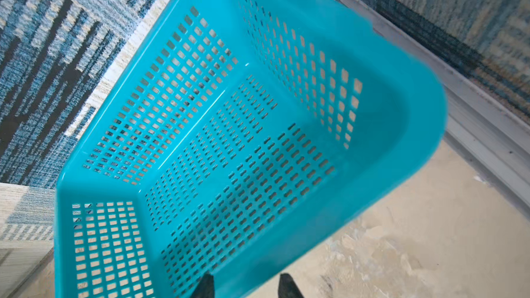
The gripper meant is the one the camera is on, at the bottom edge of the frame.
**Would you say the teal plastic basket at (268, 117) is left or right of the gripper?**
right

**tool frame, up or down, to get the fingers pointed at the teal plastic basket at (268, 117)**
up

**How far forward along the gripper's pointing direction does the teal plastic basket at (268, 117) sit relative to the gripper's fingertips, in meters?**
roughly 0.184 meters

